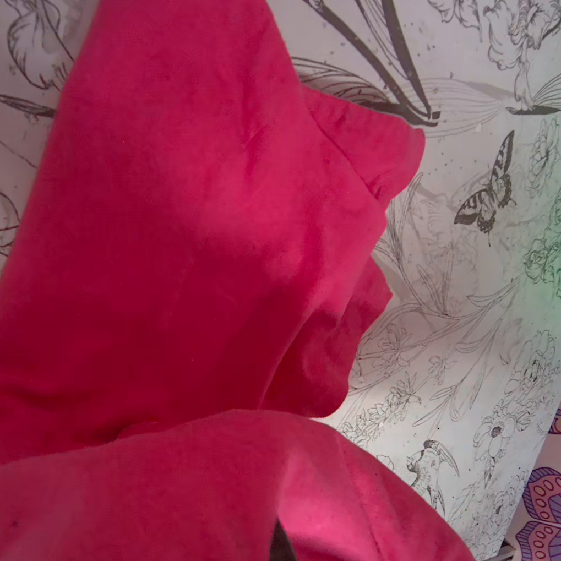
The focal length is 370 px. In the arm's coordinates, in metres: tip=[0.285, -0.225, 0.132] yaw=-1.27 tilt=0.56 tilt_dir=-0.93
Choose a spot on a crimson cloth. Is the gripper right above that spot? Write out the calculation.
Crimson cloth: at (191, 295)
Spot straight below the gripper: (128, 373)
Offset right in the picture ≈ 0.033 m
Offset up in the picture ≈ 0.033 m
Picture right, in the arm's axes = (cos(yaw), sin(yaw)) = (cos(-1.27), sin(-1.27)) = (0.296, -0.955)
Picture up, in the arm's axes = (-sin(yaw), cos(yaw)) = (0.955, 0.296)
Move = offset right * picture right + offset up * picture up = 0.033 * (0.296, -0.955) + 0.033 * (0.955, 0.296) = (0.041, -0.022) m
Goal = tip + move = (0.285, -0.225) + (0.041, -0.022) = (0.326, -0.247) m
Distance to move = sqrt(0.041^2 + (-0.022)^2) = 0.047 m
Lined up (within 0.02 m)? 0.047 >= 0.02, so no
